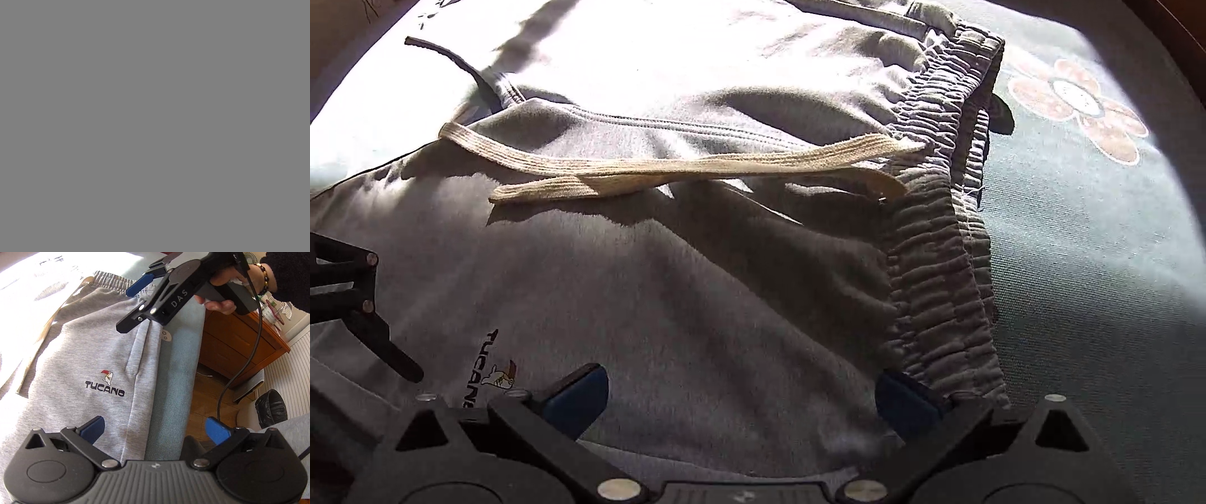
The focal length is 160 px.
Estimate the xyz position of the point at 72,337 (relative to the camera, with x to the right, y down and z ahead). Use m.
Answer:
(-0.117, -0.058, 0.194)

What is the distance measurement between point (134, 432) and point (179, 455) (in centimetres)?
6.6

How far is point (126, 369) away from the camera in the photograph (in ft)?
0.662

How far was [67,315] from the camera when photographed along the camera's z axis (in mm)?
202

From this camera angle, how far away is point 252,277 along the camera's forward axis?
0.150m

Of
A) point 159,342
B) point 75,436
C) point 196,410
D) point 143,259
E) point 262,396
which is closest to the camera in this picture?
point 75,436

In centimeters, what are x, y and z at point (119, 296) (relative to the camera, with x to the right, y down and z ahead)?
(-6.8, -15.5, 26.4)

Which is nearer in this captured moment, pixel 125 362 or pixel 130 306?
pixel 125 362

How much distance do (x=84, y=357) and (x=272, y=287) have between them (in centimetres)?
30.0

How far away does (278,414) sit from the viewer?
0.628 meters

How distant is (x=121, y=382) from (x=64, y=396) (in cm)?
7.3

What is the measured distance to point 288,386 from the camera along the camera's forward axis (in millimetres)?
683

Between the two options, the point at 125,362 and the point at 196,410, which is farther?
the point at 196,410

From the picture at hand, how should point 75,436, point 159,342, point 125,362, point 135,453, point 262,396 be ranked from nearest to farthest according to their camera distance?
point 75,436
point 135,453
point 125,362
point 159,342
point 262,396

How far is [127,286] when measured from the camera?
267 mm

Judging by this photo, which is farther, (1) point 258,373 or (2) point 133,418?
(1) point 258,373

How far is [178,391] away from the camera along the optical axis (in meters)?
0.225

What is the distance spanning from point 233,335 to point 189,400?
604 mm

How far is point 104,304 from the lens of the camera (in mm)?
240

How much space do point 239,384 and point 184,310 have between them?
2.474 feet

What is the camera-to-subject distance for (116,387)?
18.6cm

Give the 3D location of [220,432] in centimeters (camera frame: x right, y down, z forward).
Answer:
(5.0, 4.2, 10.7)

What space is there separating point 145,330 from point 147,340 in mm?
22
